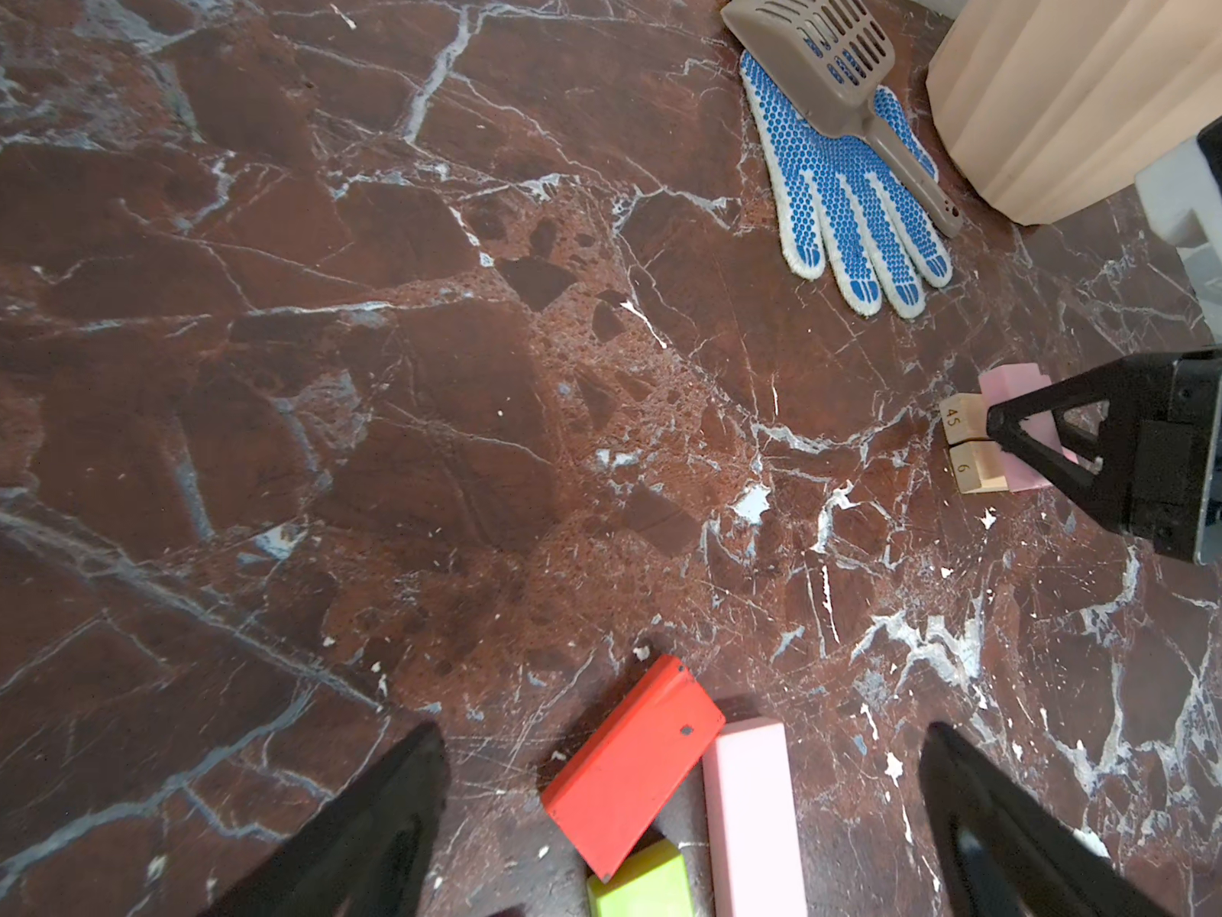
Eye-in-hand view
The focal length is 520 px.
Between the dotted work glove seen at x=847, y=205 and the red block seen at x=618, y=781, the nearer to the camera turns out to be the red block.
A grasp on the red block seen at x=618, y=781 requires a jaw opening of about 3.2cm.
